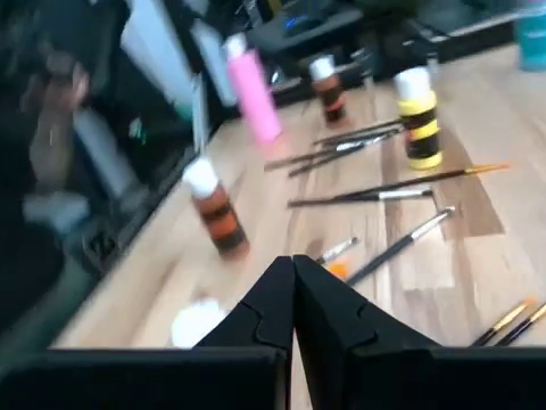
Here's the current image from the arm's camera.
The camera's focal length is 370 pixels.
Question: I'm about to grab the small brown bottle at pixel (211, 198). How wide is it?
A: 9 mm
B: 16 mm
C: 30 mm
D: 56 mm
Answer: C

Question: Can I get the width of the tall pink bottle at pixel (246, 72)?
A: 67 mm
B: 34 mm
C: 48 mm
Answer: C

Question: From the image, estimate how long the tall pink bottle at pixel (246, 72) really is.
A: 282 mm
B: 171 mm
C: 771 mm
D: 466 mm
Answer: B

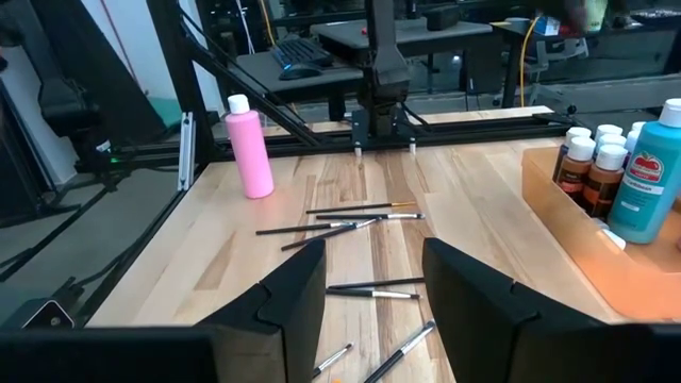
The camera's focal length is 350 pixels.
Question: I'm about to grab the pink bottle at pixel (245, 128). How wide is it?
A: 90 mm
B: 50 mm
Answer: B

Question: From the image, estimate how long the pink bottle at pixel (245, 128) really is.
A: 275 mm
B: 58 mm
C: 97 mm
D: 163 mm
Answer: D

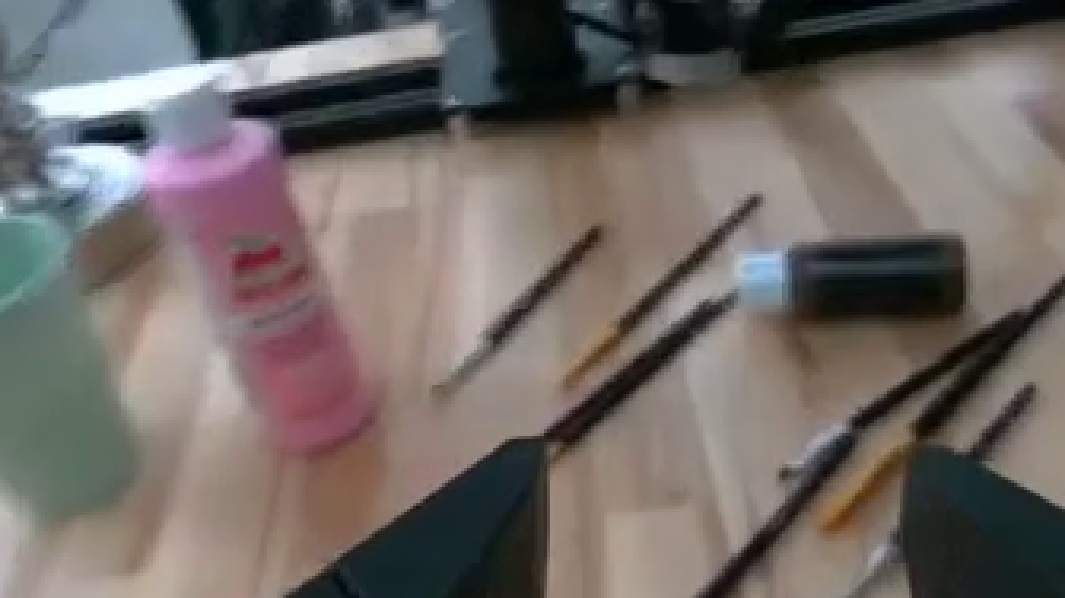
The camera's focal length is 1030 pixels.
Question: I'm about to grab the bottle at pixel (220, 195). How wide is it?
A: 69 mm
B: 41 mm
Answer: B

